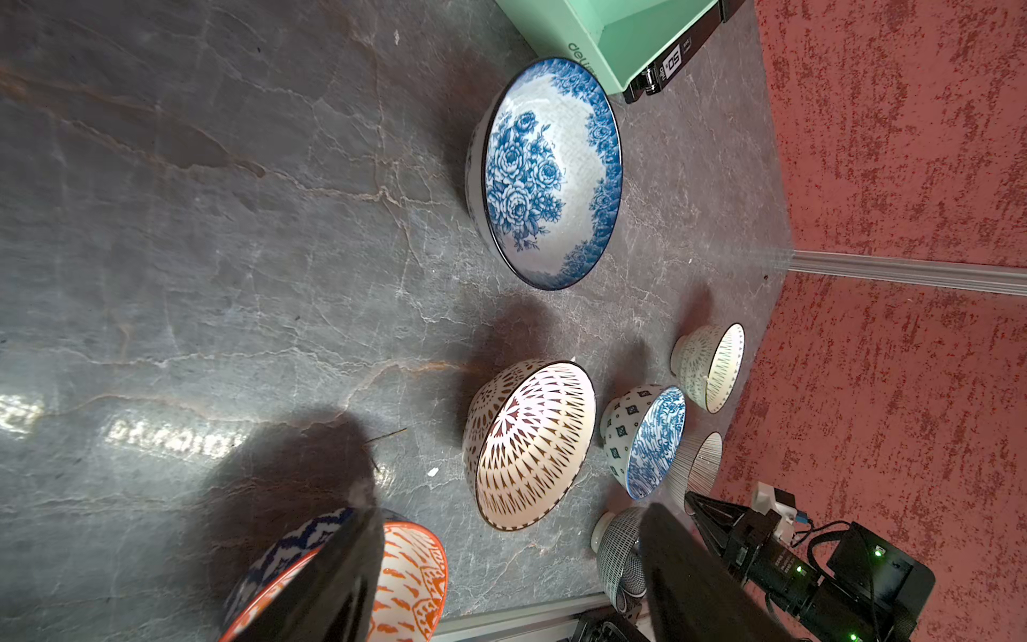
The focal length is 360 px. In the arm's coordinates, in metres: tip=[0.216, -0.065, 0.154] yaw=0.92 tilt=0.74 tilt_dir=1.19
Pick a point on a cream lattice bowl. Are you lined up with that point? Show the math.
Cream lattice bowl: at (533, 409)
Where the gripper would land if lowered vertically: (335, 358)
Error right in the image: about 0.137 m
Error up in the image: about -0.073 m
Image right, in the arm's axes = (cos(yaw), sin(yaw)) = (cos(0.92), sin(0.92)) = (0.606, 0.796)
Image up, in the arm's axes = (-sin(yaw), cos(yaw)) = (-0.796, 0.606)
Move = error right * image right + error up * image up = 0.137 * (0.606, 0.796) + (-0.073) * (-0.796, 0.606) = (0.141, 0.065) m
New position = tip + move = (0.216, -0.065) + (0.141, 0.065) = (0.357, 0.000) m
Length of the move = sqrt(0.141^2 + 0.065^2) = 0.155 m
Lined up (within 0.02 m)? 0.155 >= 0.02, so no
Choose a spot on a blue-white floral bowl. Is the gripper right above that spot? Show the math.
Blue-white floral bowl: at (543, 154)
Where the gripper would land if lowered vertically: (335, 358)
Error right in the image: about 0.146 m
Error up in the image: about 0.107 m
Image right, in the arm's axes = (cos(yaw), sin(yaw)) = (cos(0.92), sin(0.92)) = (0.606, 0.796)
Image up, in the arm's axes = (-sin(yaw), cos(yaw)) = (-0.796, 0.606)
Move = error right * image right + error up * image up = 0.146 * (0.606, 0.796) + 0.107 * (-0.796, 0.606) = (0.003, 0.181) m
New position = tip + move = (0.216, -0.065) + (0.003, 0.181) = (0.219, 0.116) m
Length of the move = sqrt(0.003^2 + 0.181^2) = 0.181 m
Lined up (within 0.02 m)? 0.181 >= 0.02, so no
